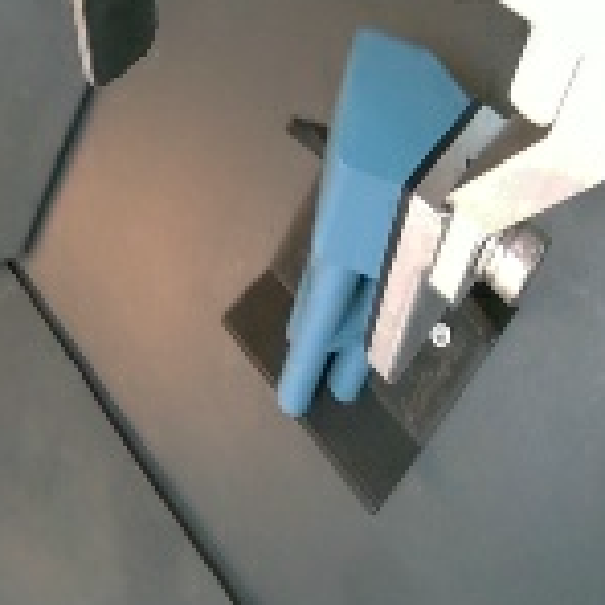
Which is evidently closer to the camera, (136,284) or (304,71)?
(304,71)

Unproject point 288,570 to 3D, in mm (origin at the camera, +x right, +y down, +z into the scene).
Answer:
(-10, 130, 414)

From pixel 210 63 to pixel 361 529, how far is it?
238 millimetres

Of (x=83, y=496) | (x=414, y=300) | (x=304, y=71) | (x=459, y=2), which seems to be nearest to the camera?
(x=414, y=300)

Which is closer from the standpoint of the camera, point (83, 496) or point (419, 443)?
point (419, 443)

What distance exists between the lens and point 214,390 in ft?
1.395

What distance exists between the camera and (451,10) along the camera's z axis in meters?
0.348

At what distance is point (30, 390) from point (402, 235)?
0.405m

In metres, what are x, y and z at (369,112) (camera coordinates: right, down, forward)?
(0.025, -0.054, 0.245)

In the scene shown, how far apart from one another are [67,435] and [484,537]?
0.922ft

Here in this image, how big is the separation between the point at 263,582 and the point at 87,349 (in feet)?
0.596

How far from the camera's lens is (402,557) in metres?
0.383

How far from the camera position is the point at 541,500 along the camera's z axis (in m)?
0.351

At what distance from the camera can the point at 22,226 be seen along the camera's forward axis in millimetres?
470

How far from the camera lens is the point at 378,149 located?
0.780 ft

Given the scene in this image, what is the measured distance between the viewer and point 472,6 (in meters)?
0.344

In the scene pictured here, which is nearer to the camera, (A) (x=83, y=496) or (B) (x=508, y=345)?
(B) (x=508, y=345)

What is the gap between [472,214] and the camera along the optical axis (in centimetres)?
10.9

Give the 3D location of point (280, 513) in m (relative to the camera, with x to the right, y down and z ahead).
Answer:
(-0.015, 0.102, 0.413)

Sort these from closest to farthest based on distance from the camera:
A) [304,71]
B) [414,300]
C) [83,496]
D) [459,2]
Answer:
[414,300]
[459,2]
[304,71]
[83,496]

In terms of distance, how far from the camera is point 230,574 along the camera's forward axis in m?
0.432

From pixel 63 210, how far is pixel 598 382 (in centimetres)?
36.0

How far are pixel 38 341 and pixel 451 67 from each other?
325 millimetres
